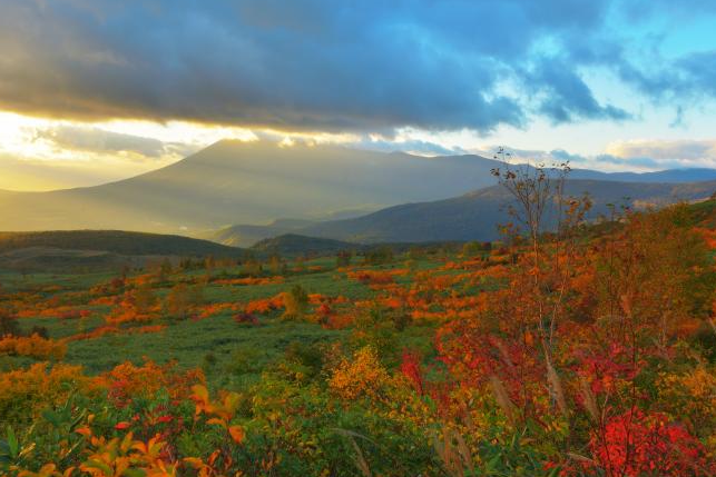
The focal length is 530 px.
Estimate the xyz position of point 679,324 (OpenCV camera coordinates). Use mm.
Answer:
(7194, 1923, 12165)

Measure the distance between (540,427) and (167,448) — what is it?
331 centimetres

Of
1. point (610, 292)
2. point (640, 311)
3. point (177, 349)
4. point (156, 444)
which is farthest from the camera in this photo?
point (177, 349)

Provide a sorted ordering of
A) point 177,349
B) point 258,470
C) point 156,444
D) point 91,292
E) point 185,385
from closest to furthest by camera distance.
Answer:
1. point 156,444
2. point 258,470
3. point 185,385
4. point 177,349
5. point 91,292

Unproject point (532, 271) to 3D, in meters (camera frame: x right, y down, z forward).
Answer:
(2.47, 0.48, 7.62)

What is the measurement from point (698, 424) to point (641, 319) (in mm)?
1201

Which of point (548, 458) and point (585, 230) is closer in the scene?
point (548, 458)

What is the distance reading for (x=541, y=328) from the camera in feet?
20.4

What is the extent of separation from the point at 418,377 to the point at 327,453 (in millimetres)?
2890

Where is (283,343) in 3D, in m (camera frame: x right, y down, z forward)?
(-3.15, 4.41, 22.22)

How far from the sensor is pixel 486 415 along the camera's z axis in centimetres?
533

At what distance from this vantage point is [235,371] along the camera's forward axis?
16.5 m

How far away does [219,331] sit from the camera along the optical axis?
25.5 m

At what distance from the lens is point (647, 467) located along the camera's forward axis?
3830mm

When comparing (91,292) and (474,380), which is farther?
(91,292)

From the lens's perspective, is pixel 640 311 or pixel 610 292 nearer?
pixel 610 292

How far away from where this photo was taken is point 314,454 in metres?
3.79

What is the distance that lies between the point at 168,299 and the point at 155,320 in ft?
9.23

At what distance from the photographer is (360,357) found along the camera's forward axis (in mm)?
9193

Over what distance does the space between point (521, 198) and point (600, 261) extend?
6.65m

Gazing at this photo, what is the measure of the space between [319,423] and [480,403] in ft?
10.1

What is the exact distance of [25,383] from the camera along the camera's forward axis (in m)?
8.96

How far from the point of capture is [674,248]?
15.4 metres
